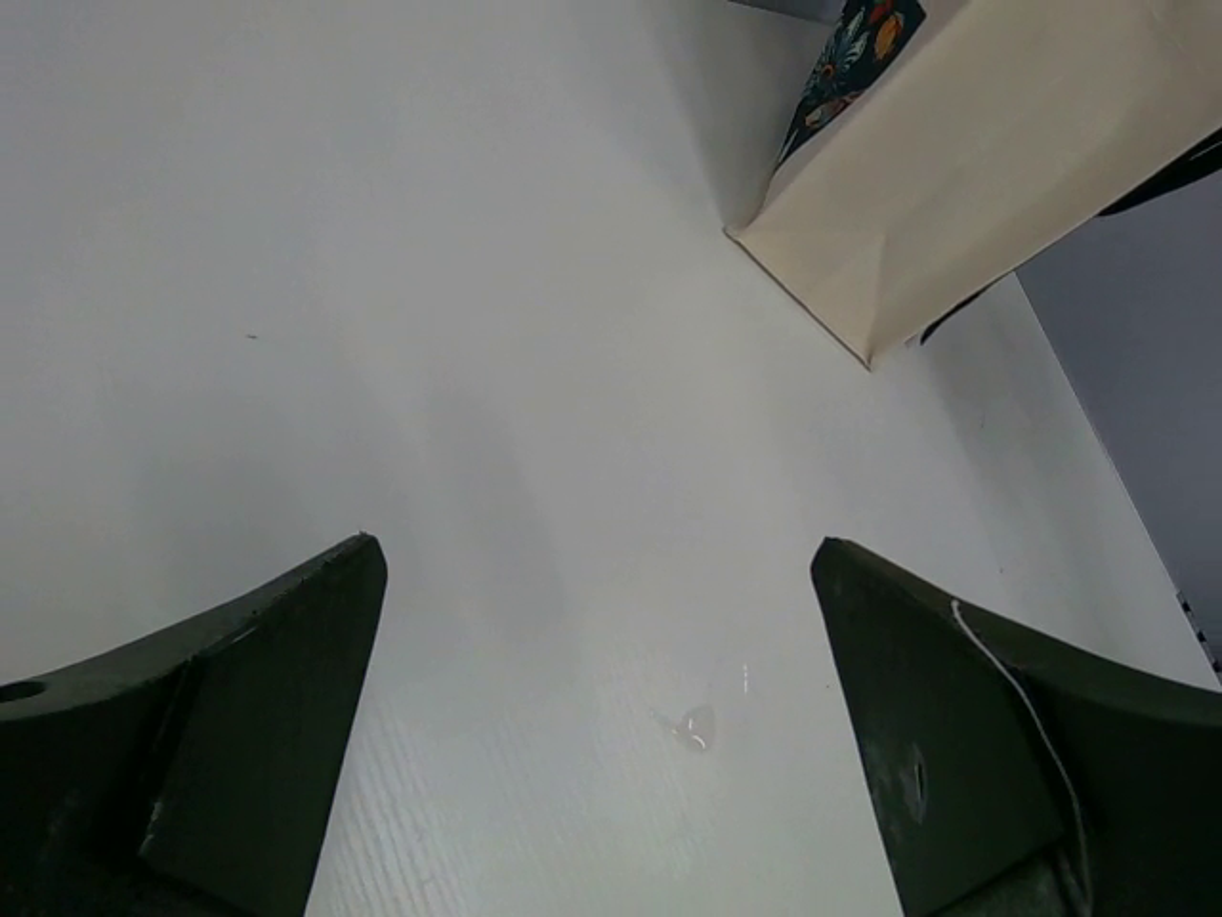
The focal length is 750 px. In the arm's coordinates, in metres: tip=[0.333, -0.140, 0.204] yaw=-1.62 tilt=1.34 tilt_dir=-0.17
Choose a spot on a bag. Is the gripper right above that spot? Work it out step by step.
Bag: at (1007, 119)
Spot straight below the gripper: (373, 689)
Offset right in the image ≈ 0.264 m
Offset up in the image ≈ 0.310 m
Image right, in the arm's axes = (cos(yaw), sin(yaw)) = (cos(-1.62), sin(-1.62)) = (-0.049, -0.999)
Image up, in the arm's axes = (-sin(yaw), cos(yaw)) = (0.999, -0.049)
Move = offset right * image right + offset up * image up = 0.264 * (-0.049, -0.999) + 0.310 * (0.999, -0.049) = (0.297, -0.279) m
New position = tip + move = (0.333, -0.140) + (0.297, -0.279) = (0.630, -0.419) m
Length of the move = sqrt(0.297^2 + (-0.279)^2) = 0.407 m
Lined up (within 0.02 m)? 0.407 >= 0.02, so no
